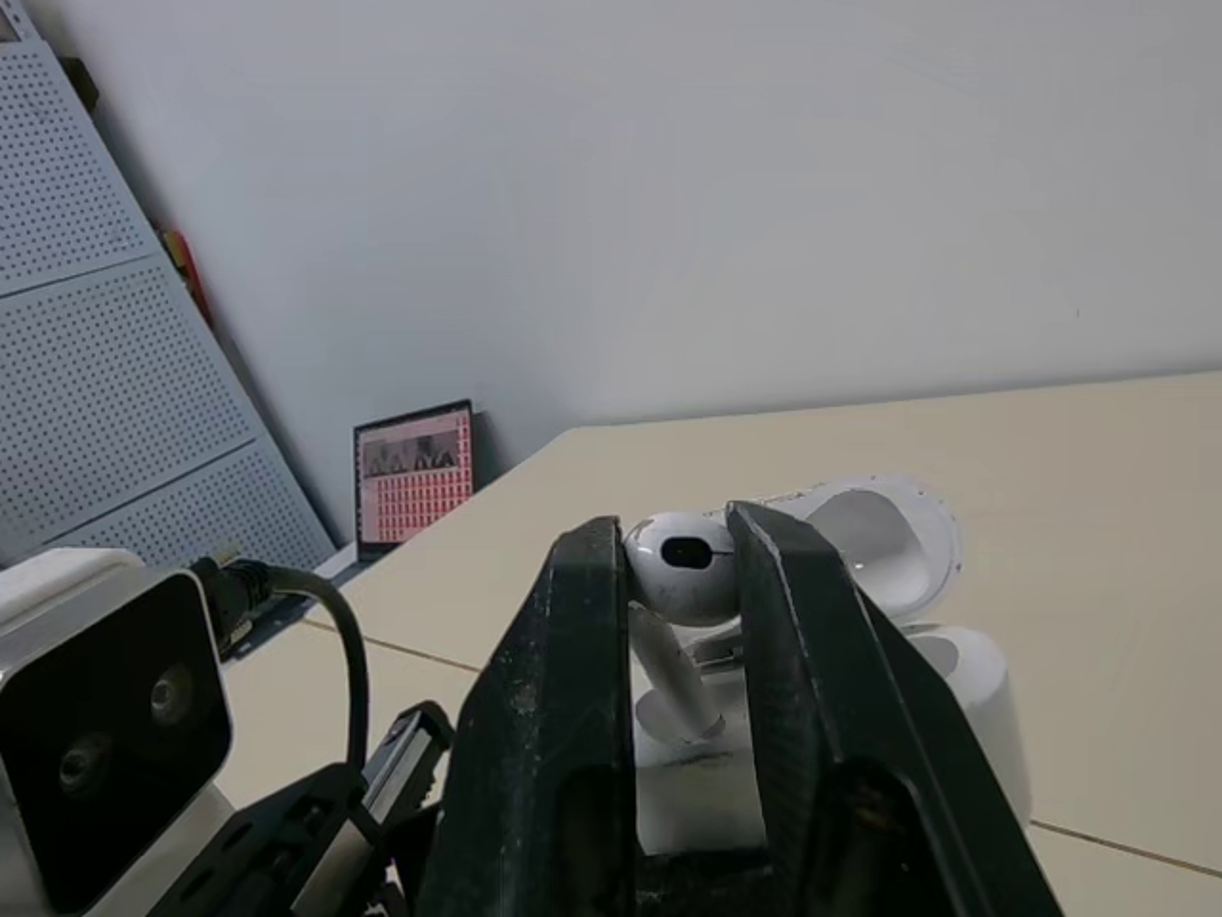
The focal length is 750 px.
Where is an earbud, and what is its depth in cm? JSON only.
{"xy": [680, 553], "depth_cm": 9.4}
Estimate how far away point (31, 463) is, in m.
1.11
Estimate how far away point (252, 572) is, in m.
0.17
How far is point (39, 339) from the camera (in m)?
1.12
